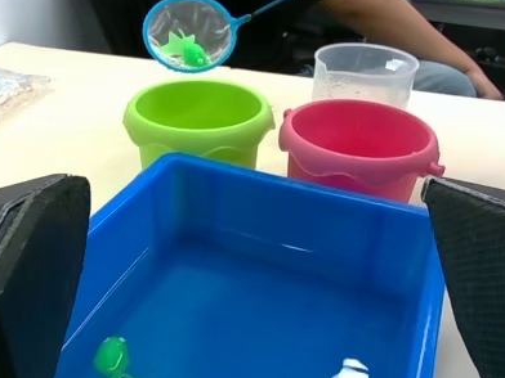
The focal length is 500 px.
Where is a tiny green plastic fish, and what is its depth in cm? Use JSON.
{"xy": [181, 45], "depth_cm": 42.2}
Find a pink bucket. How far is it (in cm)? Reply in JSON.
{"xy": [369, 161], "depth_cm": 31.7}
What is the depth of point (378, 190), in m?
0.321
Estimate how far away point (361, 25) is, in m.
0.928
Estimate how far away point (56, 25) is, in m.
1.014
